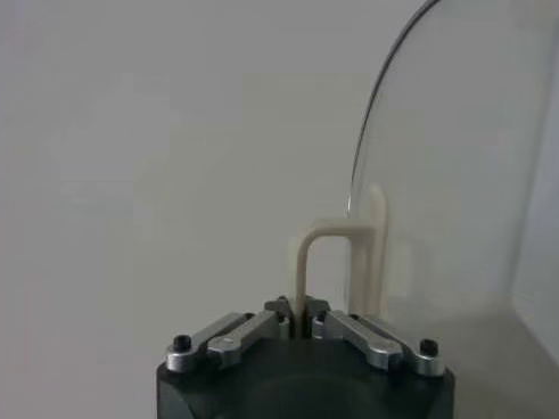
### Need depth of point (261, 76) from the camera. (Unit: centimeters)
About 48.7 cm from the camera.

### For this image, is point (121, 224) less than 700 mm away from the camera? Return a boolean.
true

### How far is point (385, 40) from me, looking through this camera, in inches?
It's 18.2 in away.

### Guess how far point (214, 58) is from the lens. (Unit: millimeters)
I'd say 475 mm.

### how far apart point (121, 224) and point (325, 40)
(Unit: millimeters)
roughly 400 mm

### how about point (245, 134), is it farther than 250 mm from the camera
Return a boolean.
true

